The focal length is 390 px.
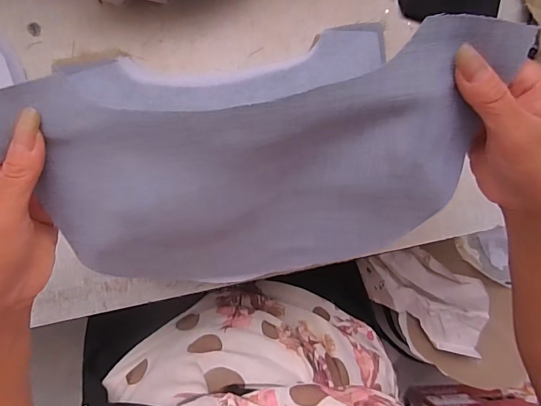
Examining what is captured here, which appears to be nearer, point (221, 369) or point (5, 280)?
point (5, 280)

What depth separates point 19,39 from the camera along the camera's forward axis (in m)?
0.338

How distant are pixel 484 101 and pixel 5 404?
1.102 ft

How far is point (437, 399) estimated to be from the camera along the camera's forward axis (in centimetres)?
77.3

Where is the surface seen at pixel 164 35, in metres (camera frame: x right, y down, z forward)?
(-0.104, -0.165, 0.360)

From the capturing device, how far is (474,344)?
691mm

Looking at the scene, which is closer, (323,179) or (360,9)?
(323,179)

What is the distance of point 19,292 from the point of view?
223mm

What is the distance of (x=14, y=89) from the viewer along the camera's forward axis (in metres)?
0.195

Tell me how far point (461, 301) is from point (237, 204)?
0.567 meters

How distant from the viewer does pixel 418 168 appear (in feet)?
0.773

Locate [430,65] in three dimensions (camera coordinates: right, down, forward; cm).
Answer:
(9.0, -7.8, 21.5)

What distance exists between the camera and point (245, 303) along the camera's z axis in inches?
18.75

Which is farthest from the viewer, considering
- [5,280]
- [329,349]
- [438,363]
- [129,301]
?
[438,363]

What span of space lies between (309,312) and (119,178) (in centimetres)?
31.1

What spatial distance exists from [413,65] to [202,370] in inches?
12.09

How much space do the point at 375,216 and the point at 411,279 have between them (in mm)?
441

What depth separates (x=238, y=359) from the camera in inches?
15.05

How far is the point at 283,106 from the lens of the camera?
8.56 inches

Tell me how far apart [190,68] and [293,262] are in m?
0.207

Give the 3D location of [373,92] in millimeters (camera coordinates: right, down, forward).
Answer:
(58, -64, 217)

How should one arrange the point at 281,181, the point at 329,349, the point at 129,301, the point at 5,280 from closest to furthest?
the point at 5,280, the point at 281,181, the point at 129,301, the point at 329,349
